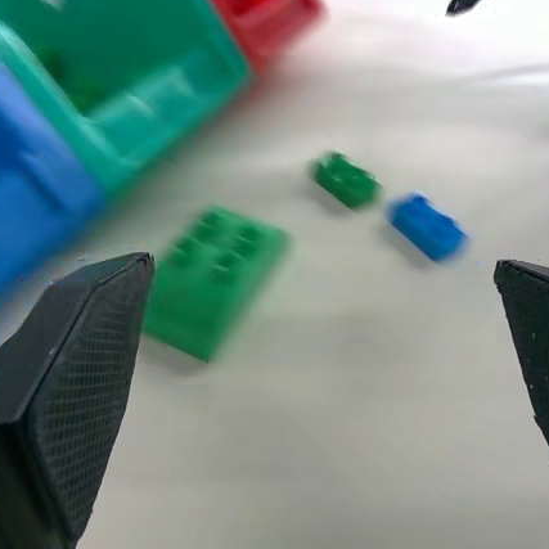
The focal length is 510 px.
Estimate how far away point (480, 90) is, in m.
0.330
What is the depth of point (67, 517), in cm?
6.3
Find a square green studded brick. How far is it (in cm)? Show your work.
Position in the image: (217, 265)
Edges: (167, 250), (247, 304)
Span in the image = √((247 − 167)² + (304 − 250)²) = 97 px
Actual span ≈ 3.2 cm
Depth = focal length × actual span ÷ span in the image = 510 × 3.2 ÷ 97 = 16.8 cm
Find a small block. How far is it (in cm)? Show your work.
Position in the image: (432, 230)
Edges: (398, 201), (455, 252)
Span in the image = √((455 − 398)² + (252 − 201)²) = 76 px
Actual span ≈ 3.3 cm
Depth = focal length × actual span ÷ span in the image = 510 × 3.3 ÷ 76 = 22.1 cm
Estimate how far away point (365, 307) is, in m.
0.182
